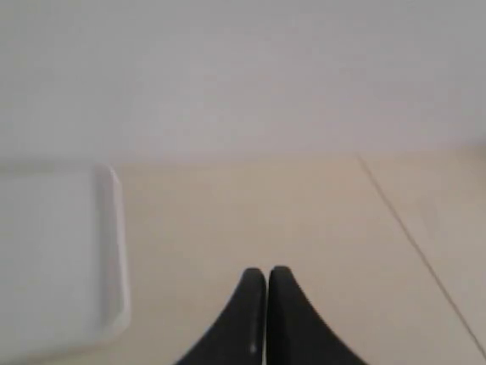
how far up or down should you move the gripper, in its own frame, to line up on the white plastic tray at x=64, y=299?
down: 7.0 in
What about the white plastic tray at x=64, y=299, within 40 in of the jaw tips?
yes
